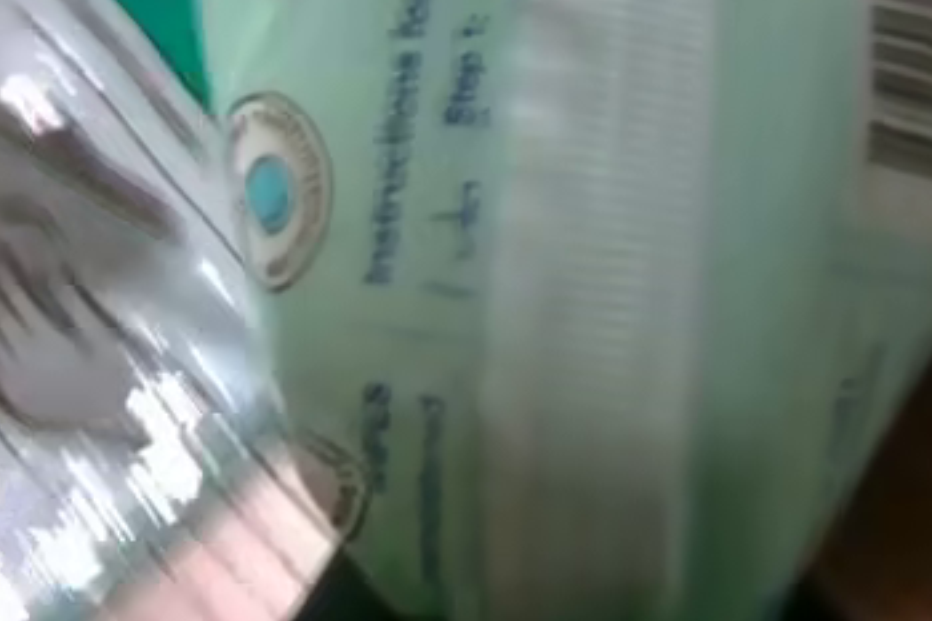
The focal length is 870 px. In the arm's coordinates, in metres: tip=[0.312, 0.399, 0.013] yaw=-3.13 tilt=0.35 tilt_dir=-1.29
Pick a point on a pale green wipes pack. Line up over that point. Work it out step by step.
Pale green wipes pack: pixel (677, 1)
Spot straight below the gripper: (543, 481)
Offset right in the picture ~ 0.015 m
Offset up in the picture ~ 0.056 m
Picture right, in the arm's axes = (cos(yaw), sin(yaw)) = (cos(-3.13), sin(-3.13)) = (-1.000, -0.012)
Picture up, in the arm's axes = (-sin(yaw), cos(yaw)) = (0.012, -1.000)
Move = offset right * picture right + offset up * picture up = 0.015 * (-1.000, -0.012) + 0.056 * (0.012, -1.000) = (-0.014, -0.056) m
Target = tip + move = (0.312, 0.399) + (-0.014, -0.056) = (0.298, 0.343) m
Distance to move = sqrt((-0.014)**2 + (-0.056)**2) = 0.058 m
Already lined up (within 0.02 m)? 0.058 >= 0.02, so no
